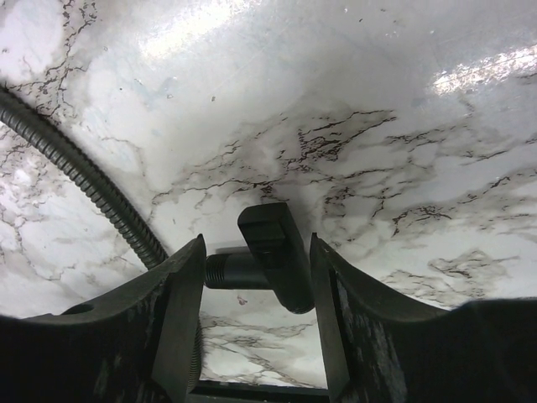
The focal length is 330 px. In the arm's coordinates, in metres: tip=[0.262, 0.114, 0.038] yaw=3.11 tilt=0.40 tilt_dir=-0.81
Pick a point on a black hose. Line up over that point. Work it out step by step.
Black hose: at (18, 117)
Spot straight below the gripper: (260, 240)
Error right in the picture ≈ -0.135 m
Error up in the picture ≈ 0.044 m
Picture right, in the arm's axes = (cos(yaw), sin(yaw)) = (cos(3.11), sin(3.11)) = (-1.000, 0.032)
Picture up, in the arm's axes = (-sin(yaw), cos(yaw)) = (-0.032, -1.000)
Move = error right * picture right + error up * picture up = -0.135 * (-1.000, 0.032) + 0.044 * (-0.032, -1.000) = (0.134, -0.048) m
Goal = tip + move = (0.262, 0.114) + (0.134, -0.048) = (0.396, 0.066) m
Length of the move = sqrt(0.134^2 + (-0.048)^2) = 0.142 m
Lined up already (within 0.02 m)? 0.142 >= 0.02, so no
